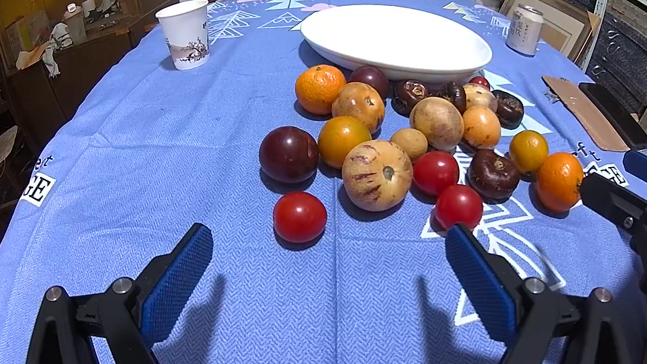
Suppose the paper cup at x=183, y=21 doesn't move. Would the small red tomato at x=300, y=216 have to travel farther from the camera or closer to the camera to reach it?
farther

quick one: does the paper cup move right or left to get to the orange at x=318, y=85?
right

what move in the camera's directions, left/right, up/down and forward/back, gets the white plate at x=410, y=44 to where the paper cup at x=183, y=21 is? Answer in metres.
left 0.299 meters, up 0.005 meters, back 0.090 meters

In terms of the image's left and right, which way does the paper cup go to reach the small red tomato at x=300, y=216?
right

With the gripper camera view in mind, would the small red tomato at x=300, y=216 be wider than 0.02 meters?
yes

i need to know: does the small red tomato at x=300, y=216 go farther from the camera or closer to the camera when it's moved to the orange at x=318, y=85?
farther

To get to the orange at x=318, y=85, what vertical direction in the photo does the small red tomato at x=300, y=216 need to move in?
up

